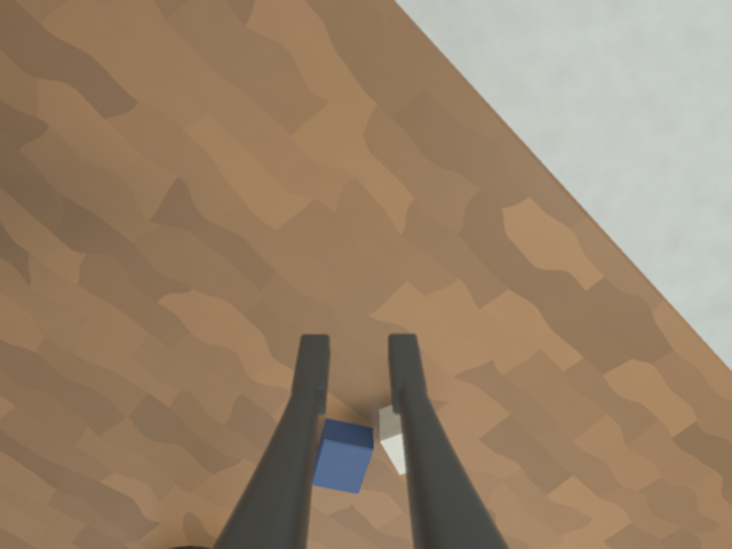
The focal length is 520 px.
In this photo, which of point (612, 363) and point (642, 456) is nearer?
point (612, 363)

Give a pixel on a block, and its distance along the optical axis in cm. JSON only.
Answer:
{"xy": [343, 455], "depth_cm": 31.8}

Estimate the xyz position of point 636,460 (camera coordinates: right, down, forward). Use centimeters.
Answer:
(18.0, 12.4, 34.5)

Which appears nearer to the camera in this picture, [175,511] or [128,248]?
[128,248]

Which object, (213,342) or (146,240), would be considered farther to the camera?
(213,342)

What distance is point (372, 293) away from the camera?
295 mm

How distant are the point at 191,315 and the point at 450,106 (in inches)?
7.25

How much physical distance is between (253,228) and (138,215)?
0.061 m

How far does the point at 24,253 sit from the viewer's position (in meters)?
0.287

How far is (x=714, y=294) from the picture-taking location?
1.341 meters

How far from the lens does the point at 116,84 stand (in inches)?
9.85

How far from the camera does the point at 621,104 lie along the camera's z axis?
115.0cm

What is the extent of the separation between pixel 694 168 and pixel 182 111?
1292 millimetres

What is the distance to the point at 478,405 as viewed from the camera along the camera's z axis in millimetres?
327

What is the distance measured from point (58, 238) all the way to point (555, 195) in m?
0.268

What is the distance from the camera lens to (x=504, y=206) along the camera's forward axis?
0.898 feet

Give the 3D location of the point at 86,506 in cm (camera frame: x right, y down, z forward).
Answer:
(-19.8, 16.4, 36.7)

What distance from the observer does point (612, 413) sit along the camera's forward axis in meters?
0.329
